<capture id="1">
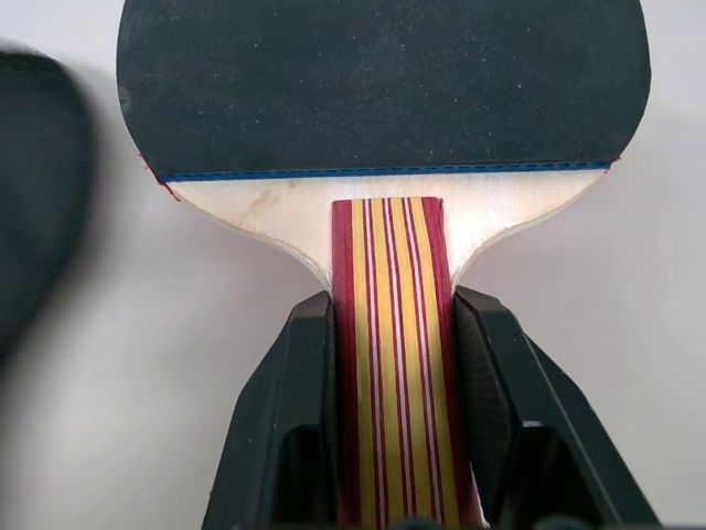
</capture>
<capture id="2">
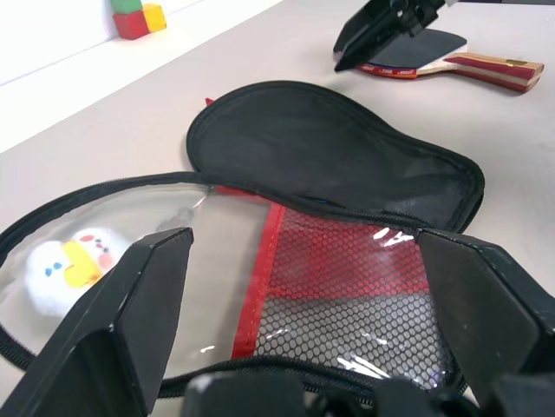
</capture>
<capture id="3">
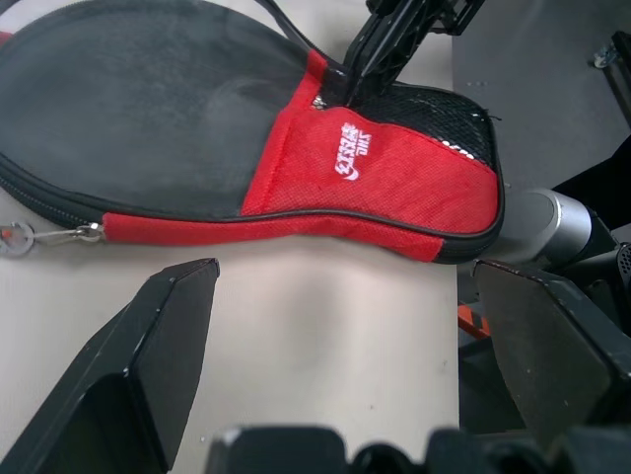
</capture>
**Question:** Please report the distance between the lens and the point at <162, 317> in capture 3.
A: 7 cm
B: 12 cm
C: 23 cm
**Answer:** A

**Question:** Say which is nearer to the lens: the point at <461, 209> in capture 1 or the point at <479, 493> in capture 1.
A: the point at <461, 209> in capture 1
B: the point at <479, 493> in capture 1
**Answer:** B

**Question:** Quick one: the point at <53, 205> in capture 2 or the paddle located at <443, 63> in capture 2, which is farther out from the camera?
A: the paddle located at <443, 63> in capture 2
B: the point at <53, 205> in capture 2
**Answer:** A

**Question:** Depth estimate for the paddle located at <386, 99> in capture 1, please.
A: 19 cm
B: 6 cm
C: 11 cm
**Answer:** C

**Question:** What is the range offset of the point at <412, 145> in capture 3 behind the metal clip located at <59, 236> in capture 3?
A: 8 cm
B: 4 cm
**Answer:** B

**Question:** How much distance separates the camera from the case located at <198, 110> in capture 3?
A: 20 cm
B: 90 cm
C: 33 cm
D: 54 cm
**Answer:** A

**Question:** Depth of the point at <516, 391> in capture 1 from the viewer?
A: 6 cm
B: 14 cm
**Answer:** A

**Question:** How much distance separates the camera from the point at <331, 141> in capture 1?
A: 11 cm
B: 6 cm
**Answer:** A

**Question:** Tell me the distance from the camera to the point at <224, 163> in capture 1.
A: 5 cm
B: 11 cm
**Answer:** B

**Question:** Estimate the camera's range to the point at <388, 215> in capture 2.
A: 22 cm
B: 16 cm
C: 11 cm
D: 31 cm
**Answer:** A

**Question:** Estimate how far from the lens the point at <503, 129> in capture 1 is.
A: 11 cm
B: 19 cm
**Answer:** A

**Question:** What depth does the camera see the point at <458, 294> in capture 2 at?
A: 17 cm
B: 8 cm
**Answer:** B

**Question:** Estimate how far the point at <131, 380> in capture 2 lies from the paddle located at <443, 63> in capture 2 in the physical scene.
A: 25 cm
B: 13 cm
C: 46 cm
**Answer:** C

